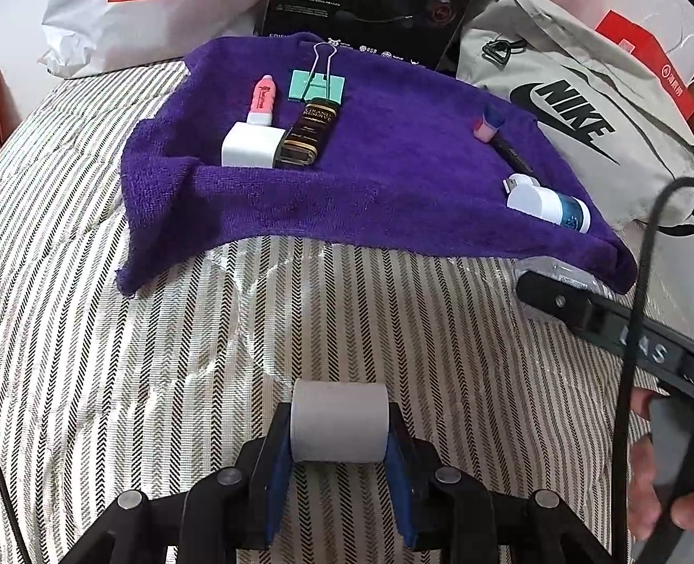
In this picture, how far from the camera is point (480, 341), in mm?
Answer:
166 millimeters
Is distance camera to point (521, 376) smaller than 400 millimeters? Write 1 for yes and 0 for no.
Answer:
1
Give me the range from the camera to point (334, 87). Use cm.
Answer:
23.5 centimeters
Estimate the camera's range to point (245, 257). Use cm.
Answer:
15.4 centimeters
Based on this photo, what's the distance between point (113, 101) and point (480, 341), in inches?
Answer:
13.0 inches
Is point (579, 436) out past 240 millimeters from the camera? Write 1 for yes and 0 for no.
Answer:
0
